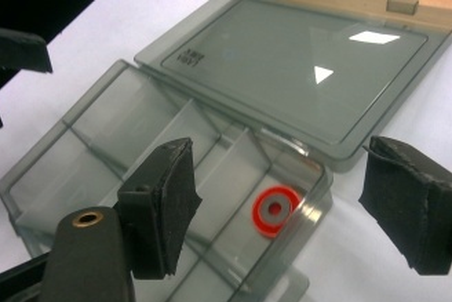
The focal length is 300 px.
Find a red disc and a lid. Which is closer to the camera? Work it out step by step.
Red disc: pixel (277, 200), depth ≈ 16.8 cm
Lid: pixel (309, 71), depth ≈ 21.7 cm
Comparison: 16.8 < 21.7
Closer: red disc
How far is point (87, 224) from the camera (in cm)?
6.8
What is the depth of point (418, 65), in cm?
18.7
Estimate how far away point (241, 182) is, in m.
0.175
